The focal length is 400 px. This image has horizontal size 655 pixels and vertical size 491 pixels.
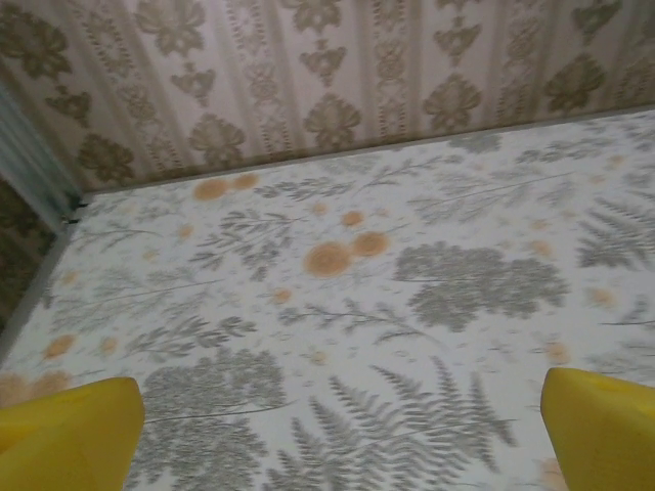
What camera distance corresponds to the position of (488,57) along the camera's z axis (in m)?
0.43

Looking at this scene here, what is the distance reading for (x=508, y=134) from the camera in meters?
0.45

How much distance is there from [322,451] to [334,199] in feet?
0.79

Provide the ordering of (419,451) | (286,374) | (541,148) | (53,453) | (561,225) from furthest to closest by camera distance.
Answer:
1. (541,148)
2. (561,225)
3. (286,374)
4. (419,451)
5. (53,453)

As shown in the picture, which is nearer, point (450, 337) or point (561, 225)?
point (450, 337)

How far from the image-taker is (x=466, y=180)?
15.90 inches

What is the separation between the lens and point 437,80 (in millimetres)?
444

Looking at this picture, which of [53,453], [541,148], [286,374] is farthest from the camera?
[541,148]

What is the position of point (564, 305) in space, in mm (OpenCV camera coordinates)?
(172, 44, 292)

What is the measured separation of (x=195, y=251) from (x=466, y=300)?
0.25 m

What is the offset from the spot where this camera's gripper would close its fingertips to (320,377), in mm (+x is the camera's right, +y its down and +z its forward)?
(-9, 59, 187)

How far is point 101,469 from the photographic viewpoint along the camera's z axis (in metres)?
0.08

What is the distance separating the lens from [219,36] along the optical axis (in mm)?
399

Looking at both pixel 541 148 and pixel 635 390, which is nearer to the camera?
pixel 635 390

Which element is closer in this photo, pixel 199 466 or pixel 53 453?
pixel 53 453

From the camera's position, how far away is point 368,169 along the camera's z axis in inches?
17.25

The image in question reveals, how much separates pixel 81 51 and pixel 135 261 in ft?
0.73

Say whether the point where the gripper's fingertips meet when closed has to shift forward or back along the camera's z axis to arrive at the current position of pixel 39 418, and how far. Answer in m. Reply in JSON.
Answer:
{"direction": "back", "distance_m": 0.021}

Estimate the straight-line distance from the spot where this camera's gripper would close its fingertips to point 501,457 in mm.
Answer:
191

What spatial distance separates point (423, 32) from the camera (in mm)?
407

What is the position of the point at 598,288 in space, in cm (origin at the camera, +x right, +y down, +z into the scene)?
(20.1, 3.2, 29.8)

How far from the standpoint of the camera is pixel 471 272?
0.32m

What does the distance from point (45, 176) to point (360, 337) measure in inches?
17.05

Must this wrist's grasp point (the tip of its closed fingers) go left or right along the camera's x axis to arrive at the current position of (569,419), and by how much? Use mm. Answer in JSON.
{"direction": "right", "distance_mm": 48}

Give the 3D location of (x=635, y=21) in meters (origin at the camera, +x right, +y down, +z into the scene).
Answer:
(0.318, -0.234, 0.414)

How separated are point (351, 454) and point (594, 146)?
389 mm

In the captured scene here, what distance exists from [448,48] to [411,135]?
105mm
